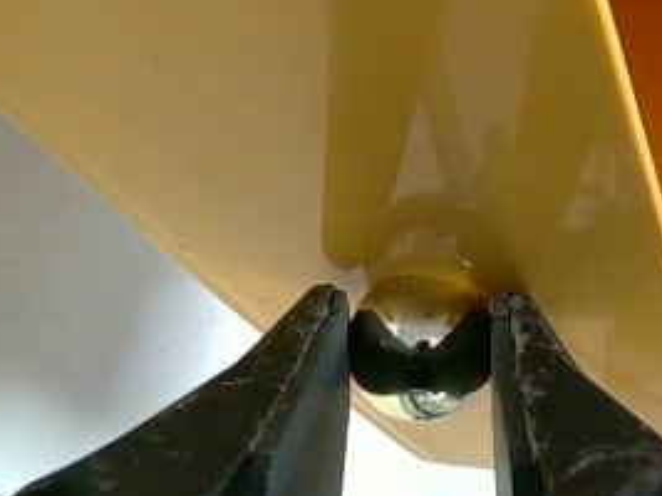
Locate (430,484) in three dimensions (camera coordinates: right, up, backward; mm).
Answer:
(52, -120, -500)

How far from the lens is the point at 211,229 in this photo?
138 millimetres

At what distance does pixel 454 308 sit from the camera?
135mm

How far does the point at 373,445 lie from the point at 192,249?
0.315m

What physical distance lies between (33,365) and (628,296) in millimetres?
182

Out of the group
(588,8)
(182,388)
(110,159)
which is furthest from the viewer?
(182,388)

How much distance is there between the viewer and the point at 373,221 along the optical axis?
12.6cm

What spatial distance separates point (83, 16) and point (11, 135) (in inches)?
6.69

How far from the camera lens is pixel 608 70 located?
92 mm

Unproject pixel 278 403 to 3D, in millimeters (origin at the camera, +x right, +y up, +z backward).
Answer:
(-5, -16, -104)

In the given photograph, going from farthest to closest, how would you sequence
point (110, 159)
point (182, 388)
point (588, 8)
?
point (182, 388)
point (110, 159)
point (588, 8)

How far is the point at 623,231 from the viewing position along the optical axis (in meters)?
0.119

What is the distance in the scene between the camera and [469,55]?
0.305 feet

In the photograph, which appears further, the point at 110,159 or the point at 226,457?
the point at 110,159

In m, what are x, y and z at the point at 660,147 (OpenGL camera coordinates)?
(0.091, 0.028, -0.259)

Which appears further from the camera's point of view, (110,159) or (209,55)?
(110,159)

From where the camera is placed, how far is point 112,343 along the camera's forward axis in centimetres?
29.6

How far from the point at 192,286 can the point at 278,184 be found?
210 mm

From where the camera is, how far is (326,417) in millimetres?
135

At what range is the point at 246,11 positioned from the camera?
93 mm

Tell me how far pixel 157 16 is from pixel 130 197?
4.3 centimetres
